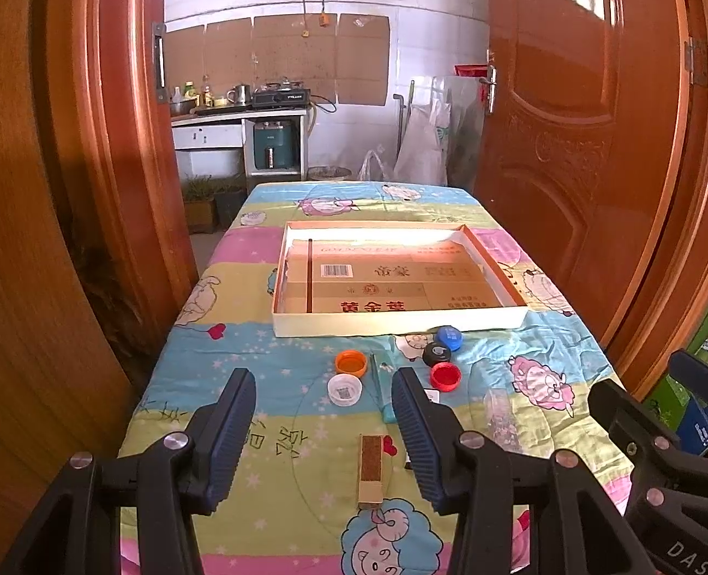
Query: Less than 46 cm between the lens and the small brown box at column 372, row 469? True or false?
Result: true
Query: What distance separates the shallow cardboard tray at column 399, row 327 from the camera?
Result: 36.1 cm
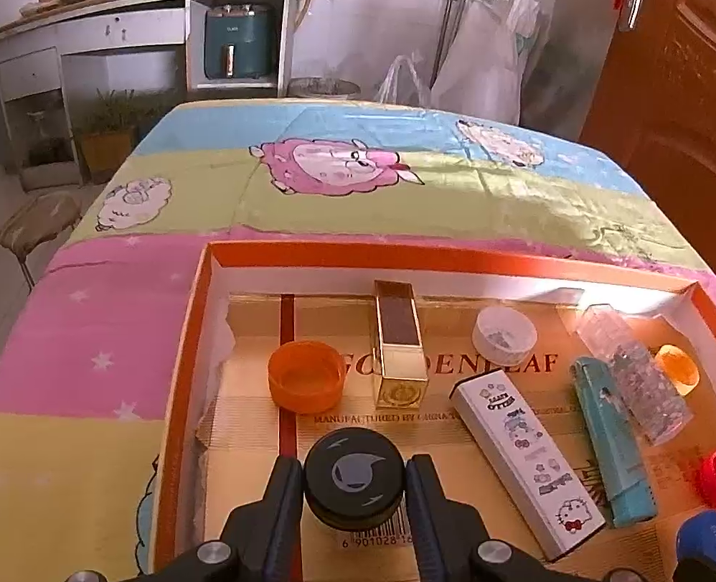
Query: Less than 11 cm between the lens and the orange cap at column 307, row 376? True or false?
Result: false
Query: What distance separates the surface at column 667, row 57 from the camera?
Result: 59.3 cm
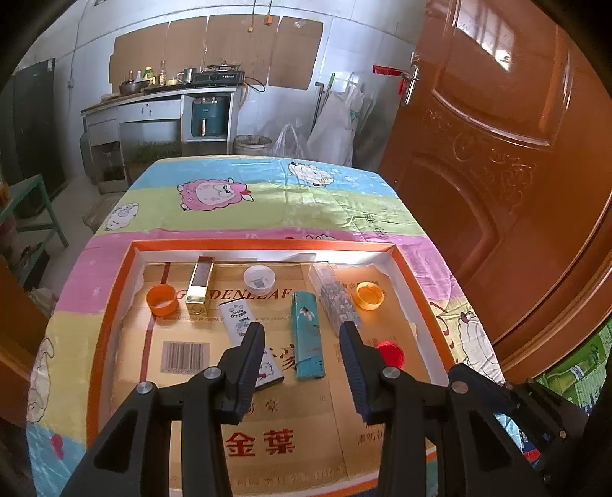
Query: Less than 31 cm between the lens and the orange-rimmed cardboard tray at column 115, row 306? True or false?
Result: true
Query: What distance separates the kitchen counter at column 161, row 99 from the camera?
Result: 97.2 cm
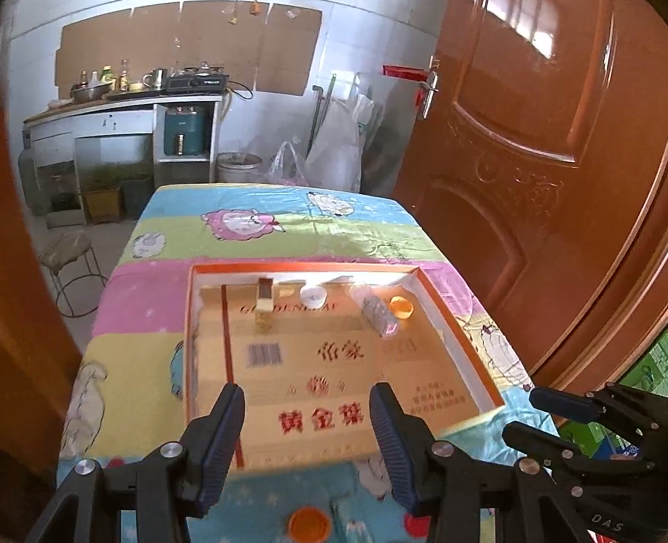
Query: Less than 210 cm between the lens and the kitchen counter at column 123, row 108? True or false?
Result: true
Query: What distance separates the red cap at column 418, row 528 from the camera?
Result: 17.2 cm
